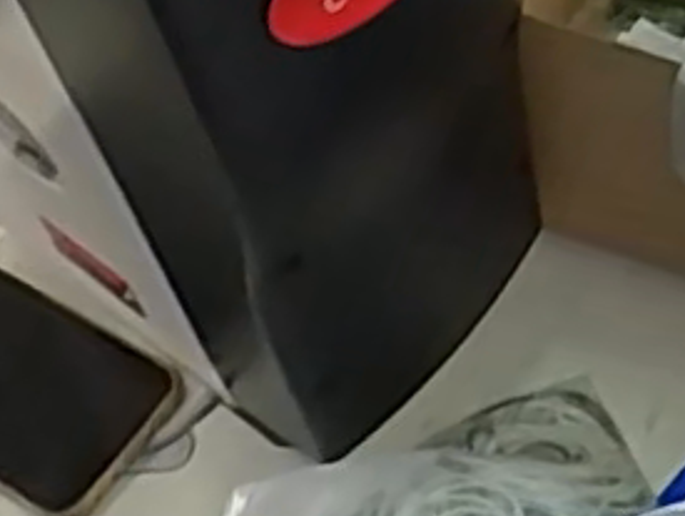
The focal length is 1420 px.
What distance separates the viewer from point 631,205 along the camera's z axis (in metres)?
0.57

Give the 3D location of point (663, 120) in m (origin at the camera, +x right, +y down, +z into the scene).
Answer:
(0.120, -0.051, 0.528)

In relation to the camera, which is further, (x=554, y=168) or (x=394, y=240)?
(x=554, y=168)

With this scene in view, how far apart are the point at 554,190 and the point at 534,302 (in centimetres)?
4.8

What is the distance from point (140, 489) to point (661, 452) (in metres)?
0.20

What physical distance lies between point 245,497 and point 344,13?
0.649 ft

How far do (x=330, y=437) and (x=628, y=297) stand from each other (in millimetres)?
152

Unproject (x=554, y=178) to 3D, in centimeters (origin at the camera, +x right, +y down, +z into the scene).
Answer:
(8.7, -3.3, 58.0)

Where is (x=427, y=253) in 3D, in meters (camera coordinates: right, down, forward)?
(0.031, -0.002, 0.516)

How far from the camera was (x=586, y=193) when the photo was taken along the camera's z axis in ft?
1.90

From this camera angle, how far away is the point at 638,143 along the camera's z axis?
54.2 cm

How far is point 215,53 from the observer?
1.144 feet

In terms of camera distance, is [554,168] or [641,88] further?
[554,168]

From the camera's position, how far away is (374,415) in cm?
53.8

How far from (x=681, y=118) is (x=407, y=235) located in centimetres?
11.3

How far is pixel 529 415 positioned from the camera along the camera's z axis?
1.802ft

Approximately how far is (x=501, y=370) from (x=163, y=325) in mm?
136

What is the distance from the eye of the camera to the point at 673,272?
1.953 feet

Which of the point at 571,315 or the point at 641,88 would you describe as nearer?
the point at 641,88

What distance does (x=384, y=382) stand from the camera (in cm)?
53.4

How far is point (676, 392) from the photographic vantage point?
0.56m
